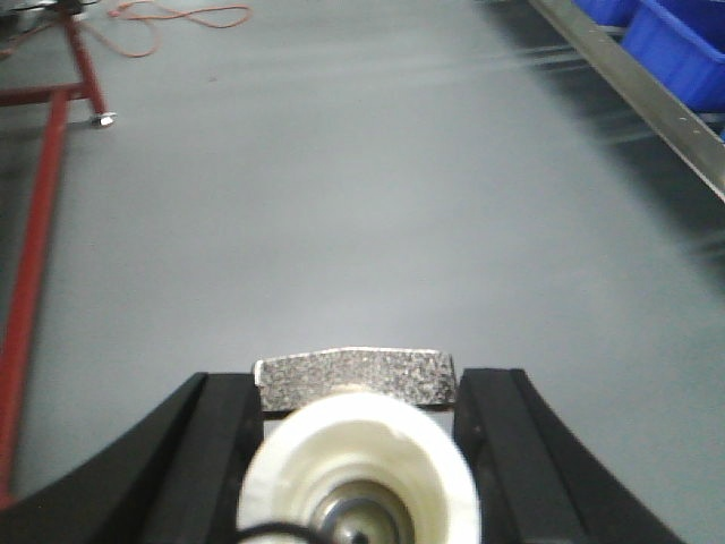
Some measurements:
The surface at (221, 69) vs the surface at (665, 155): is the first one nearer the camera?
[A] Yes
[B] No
[B] No
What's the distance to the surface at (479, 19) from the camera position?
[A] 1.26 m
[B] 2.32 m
[B] 2.32 m
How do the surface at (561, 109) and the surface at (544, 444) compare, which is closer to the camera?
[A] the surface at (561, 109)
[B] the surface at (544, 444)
[B] the surface at (544, 444)
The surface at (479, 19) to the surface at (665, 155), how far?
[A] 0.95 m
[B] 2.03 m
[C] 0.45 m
[A] 0.95 m
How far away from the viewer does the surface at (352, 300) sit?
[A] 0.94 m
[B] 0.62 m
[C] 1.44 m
[C] 1.44 m
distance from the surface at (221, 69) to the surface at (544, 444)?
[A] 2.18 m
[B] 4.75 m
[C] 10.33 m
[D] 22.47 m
[A] 2.18 m
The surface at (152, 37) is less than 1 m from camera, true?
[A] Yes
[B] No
[B] No
